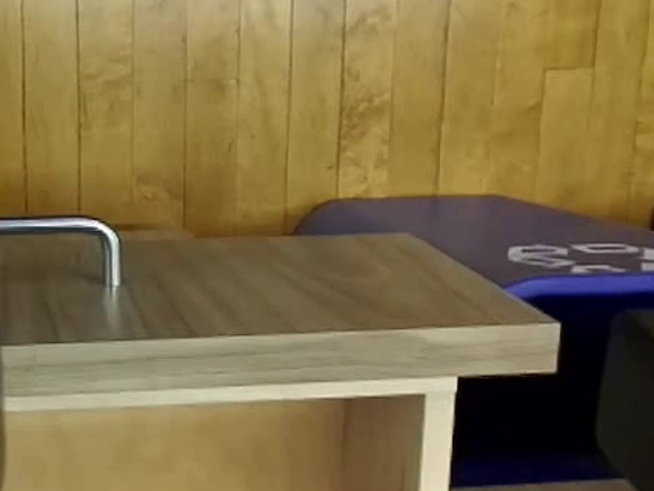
<question>How far is the spot at [157, 331] from where the picture was taken (centimetres)?</question>
<answer>42 centimetres</answer>
<question>How much distance separates the camera from the spot at [596, 185] (centimetres)?</question>
<answer>134 centimetres</answer>
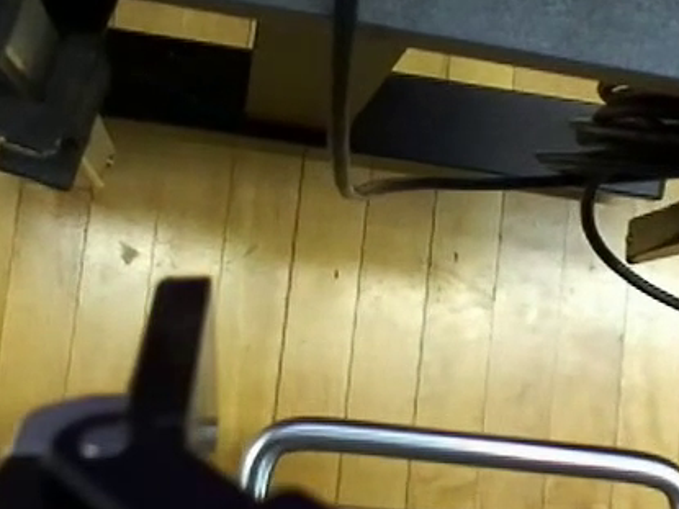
<question>How far is the spot at [188, 419] from where the picture was taken (centimetres)?</question>
<answer>13 centimetres</answer>
<question>How much distance separates the camera from the spot at [77, 193] (centimetres)?</question>
<answer>95 centimetres</answer>
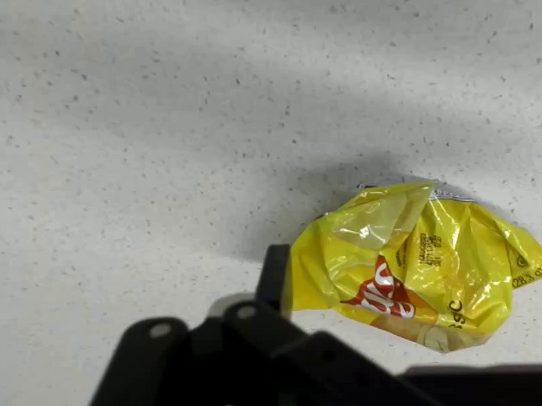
<question>How far is the yellow packet at [427, 272] from where the picture was taken (centimetres)?</question>
<answer>26 centimetres</answer>
<question>How much distance separates the camera from the spot at [376, 313] (centimetres)?</question>
<answer>27 centimetres</answer>
